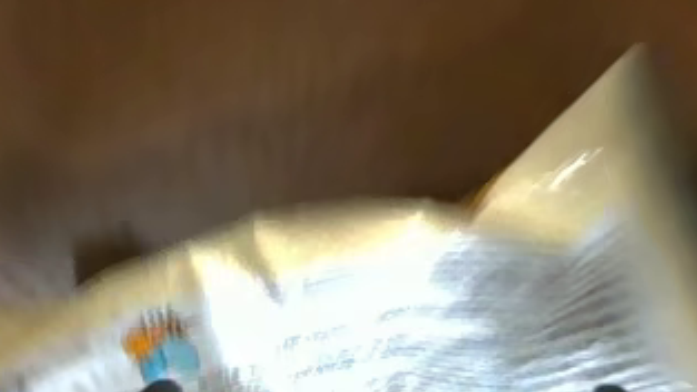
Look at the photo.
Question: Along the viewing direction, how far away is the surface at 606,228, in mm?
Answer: 165 mm

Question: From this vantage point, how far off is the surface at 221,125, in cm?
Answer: 19.9 cm

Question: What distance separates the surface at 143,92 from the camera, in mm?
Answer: 207 mm

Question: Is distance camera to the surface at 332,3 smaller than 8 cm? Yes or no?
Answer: no

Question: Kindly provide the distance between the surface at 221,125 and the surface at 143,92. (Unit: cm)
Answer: 2.7 cm

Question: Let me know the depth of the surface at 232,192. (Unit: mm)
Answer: 198 mm

